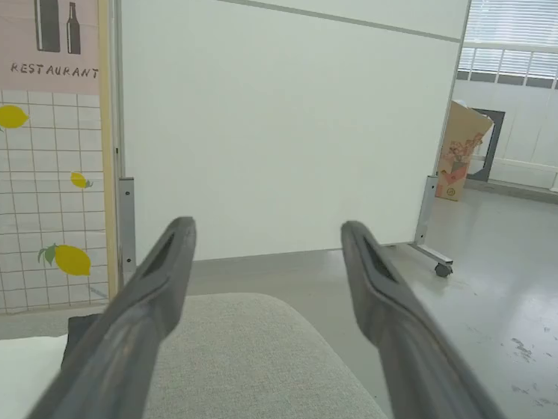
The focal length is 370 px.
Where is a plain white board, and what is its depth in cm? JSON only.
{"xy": [286, 104], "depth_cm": 117.0}
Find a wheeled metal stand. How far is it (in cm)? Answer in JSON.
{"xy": [443, 268], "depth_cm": 138.9}
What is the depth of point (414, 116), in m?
1.347
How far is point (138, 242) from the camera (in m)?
1.137
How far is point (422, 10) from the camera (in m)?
1.232
